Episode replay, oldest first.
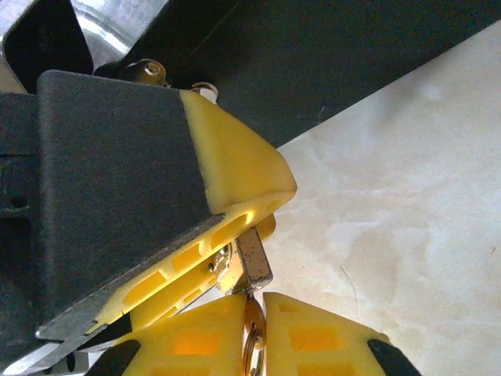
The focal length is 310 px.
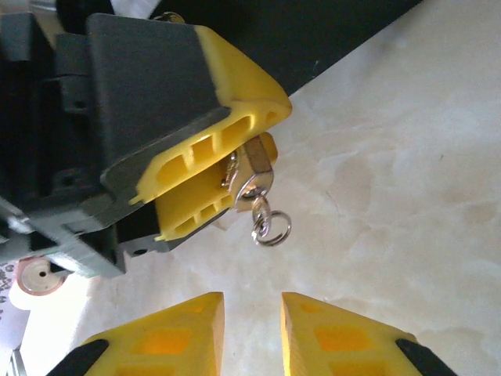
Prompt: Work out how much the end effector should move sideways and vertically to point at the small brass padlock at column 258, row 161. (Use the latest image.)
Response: Right 2 millimetres, then up 36 millimetres

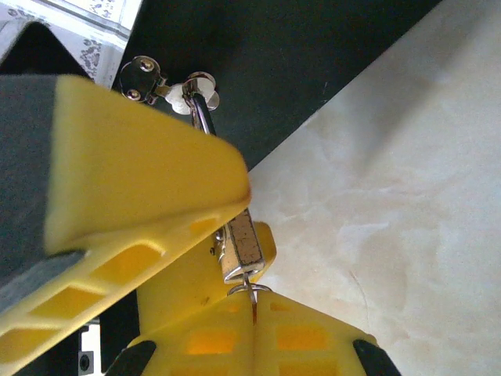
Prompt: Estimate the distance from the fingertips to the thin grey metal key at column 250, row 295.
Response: Approx. 9 millimetres

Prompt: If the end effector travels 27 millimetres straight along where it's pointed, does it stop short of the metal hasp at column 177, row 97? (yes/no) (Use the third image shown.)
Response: Yes

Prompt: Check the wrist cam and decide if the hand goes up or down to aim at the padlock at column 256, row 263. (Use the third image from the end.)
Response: Up

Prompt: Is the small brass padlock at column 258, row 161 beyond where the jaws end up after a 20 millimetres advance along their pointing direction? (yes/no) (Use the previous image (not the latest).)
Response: Yes

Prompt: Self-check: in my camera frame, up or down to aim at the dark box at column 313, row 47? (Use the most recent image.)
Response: Up

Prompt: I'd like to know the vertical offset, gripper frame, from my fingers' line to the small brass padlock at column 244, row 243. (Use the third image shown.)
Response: Up 17 millimetres

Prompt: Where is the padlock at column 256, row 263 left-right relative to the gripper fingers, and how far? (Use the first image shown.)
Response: Right 1 millimetre

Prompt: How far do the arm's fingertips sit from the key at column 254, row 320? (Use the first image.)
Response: Approx. 6 millimetres

